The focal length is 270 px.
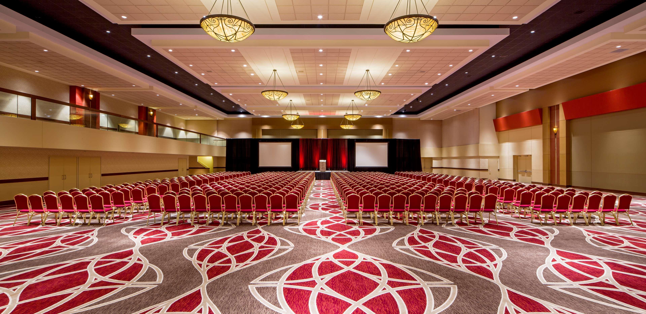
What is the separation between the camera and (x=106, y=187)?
28.7 feet

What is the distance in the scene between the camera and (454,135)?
80.6ft

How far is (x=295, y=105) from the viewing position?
2022 cm

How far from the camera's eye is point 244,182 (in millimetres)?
11477

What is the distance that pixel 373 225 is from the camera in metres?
6.64

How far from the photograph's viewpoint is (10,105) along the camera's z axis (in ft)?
25.5

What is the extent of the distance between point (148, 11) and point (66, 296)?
7.33 metres

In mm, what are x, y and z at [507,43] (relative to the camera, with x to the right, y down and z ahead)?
(7139, -4382, 10523)

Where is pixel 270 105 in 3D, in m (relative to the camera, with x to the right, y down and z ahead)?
(-3.84, -3.79, 20.03)

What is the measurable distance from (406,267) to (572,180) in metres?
15.9

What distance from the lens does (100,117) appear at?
35.9 feet

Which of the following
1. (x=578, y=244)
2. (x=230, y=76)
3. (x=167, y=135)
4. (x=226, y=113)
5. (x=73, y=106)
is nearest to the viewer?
(x=578, y=244)

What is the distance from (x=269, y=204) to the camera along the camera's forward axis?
7.15 m

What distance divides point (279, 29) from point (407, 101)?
11.5 metres

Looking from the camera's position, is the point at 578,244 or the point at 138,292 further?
the point at 578,244

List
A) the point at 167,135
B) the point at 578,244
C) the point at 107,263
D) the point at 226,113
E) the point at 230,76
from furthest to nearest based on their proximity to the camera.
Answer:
1. the point at 226,113
2. the point at 167,135
3. the point at 230,76
4. the point at 578,244
5. the point at 107,263

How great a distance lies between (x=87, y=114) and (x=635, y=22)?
18.2m

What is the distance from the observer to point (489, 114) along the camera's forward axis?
67.5 feet

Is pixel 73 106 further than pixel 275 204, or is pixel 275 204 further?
pixel 73 106

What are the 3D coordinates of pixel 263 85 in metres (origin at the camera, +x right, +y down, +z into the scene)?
(-3.22, -3.86, 14.74)

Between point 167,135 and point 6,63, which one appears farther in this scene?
point 167,135

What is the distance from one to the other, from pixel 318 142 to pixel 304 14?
18957 mm

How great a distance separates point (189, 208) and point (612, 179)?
1752 cm
